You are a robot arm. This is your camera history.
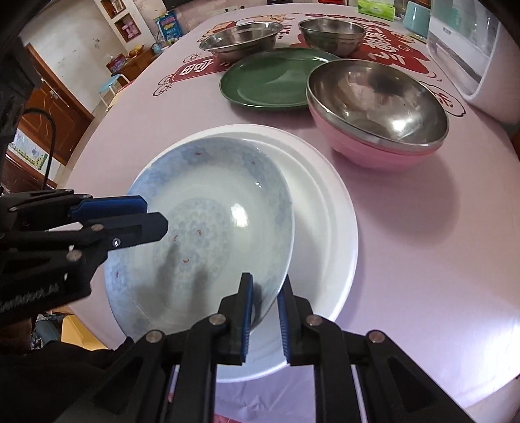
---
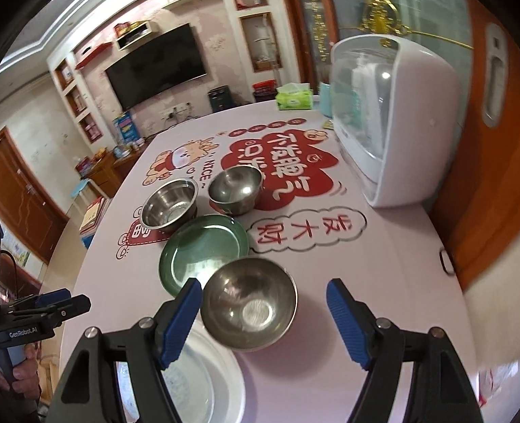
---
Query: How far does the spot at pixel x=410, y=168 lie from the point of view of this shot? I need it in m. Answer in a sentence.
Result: The camera sees the spot at pixel x=410, y=168 at a depth of 0.251 m.
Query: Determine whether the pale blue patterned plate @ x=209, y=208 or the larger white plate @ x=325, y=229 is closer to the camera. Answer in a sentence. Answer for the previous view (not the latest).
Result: Of the pale blue patterned plate @ x=209, y=208 and the larger white plate @ x=325, y=229, the shallower in depth is the larger white plate.
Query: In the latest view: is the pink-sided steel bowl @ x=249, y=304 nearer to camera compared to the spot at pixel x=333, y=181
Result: yes
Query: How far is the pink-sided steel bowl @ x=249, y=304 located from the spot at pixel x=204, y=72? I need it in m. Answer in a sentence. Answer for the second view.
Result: The distance from the pink-sided steel bowl @ x=249, y=304 to the spot at pixel x=204, y=72 is 2.138 m.
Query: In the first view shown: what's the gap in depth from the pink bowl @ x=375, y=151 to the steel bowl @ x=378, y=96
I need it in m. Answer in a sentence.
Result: Relative to the camera, the steel bowl @ x=378, y=96 is deeper than the pink bowl @ x=375, y=151 by 0.033 m.
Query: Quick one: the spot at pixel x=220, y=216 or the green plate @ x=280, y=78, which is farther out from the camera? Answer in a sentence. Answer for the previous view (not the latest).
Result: As for the green plate @ x=280, y=78 and the spot at pixel x=220, y=216, the farther away is the green plate @ x=280, y=78.
